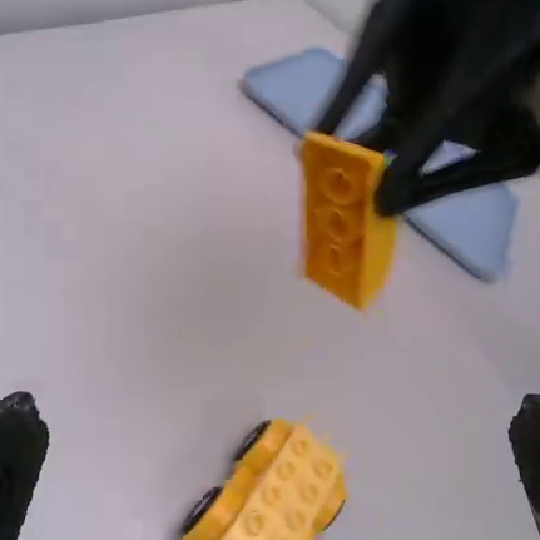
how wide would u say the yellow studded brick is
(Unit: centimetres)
3.4 cm, roughly.

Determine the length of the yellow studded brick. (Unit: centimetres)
Around 6.3 cm long.

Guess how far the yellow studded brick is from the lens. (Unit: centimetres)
Estimated at 17.7 cm.

